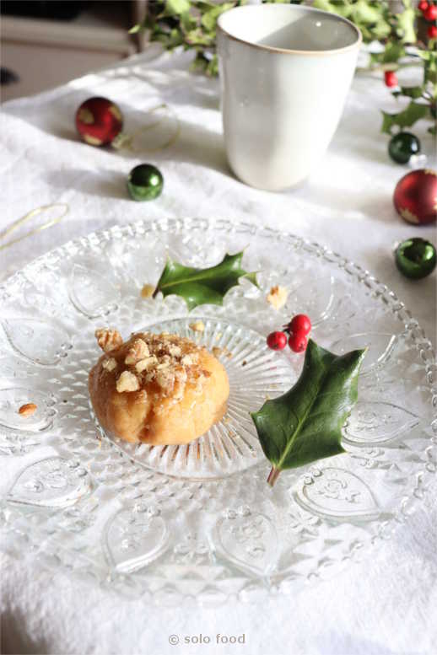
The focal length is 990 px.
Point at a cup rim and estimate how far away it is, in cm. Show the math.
Position in the image: (294, 51)
Opposite edges: (217, 25), (362, 37)
Span in the image = √((362 - 217)² + (37 - 25)²) = 145 px
Physical span ≈ 8.1 cm
Depth = focal length × physical span / span in the image = 990 × 8.1 / 145 = 55.3 cm
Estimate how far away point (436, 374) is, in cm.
46.0
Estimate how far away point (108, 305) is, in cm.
51.8
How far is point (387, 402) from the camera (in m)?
0.462
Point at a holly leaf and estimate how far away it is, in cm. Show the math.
Position in the image: (310, 410)
Opposite edges: (269, 481), (355, 350)
Span in the image = √((355 - 269)² + (481 - 350)²) = 157 px
Physical span ≈ 6.9 cm
Depth = focal length × physical span / span in the image = 990 × 6.9 / 157 = 43.5 cm
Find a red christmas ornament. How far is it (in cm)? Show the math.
Position in the image: (99, 121)
Opposite edges: (95, 98), (102, 145)
Span in the image = √((102 - 95)² + (145 - 98)²) = 48 px
Physical span ≈ 3.1 cm
Depth = focal length × physical span / span in the image = 990 × 3.1 / 48 = 63.9 cm
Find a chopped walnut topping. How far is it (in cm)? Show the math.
Position in the image: (159, 366)
Opposite edges: (102, 364), (211, 373)
Span in the image = √((211 - 102)² + (373 - 364)²) = 109 px
Physical span ≈ 5.0 cm
Depth = focal length × physical span / span in the image = 990 × 5.0 / 109 = 45.4 cm
